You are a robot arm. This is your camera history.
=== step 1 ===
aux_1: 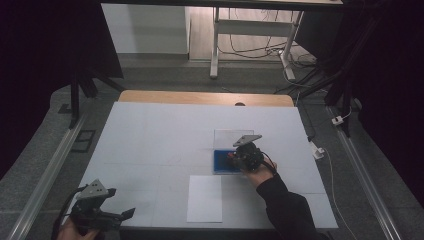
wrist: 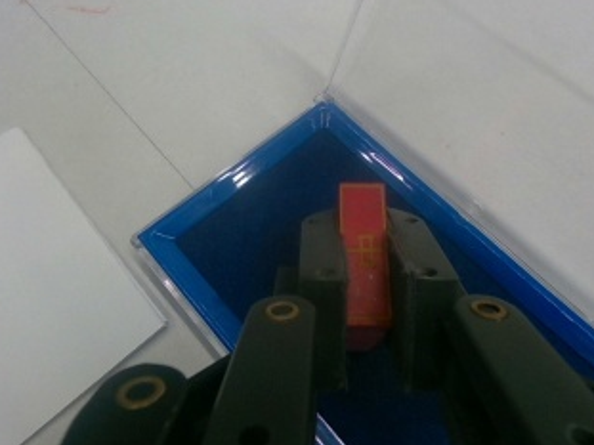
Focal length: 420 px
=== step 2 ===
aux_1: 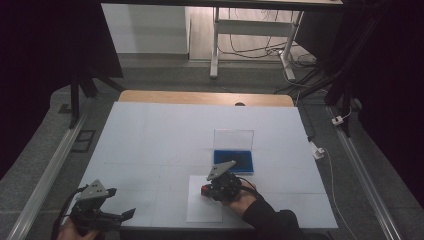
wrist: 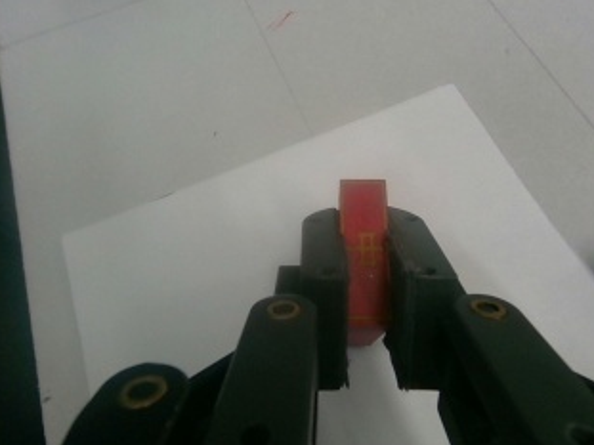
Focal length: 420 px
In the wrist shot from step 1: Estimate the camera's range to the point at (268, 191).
Depth: 13.9 cm.
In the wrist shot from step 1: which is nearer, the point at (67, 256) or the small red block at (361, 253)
It's the small red block at (361, 253).
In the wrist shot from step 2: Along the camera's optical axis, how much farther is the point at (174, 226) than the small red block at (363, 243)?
4.7 cm farther.
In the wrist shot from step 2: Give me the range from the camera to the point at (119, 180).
About 15.2 cm from the camera.
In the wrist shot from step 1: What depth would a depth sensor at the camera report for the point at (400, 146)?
Looks like 16.3 cm.
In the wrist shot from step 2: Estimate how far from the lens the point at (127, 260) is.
About 13.9 cm from the camera.
